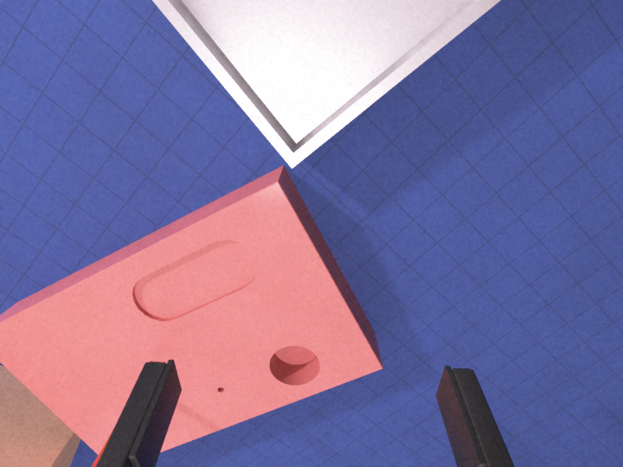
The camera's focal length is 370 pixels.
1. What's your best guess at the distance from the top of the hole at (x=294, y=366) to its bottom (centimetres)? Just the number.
1.9
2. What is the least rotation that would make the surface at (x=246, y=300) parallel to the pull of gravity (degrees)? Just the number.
90
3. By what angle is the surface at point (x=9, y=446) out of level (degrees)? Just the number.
90
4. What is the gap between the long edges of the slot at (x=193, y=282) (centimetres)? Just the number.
3.2
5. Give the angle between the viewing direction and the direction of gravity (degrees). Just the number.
23
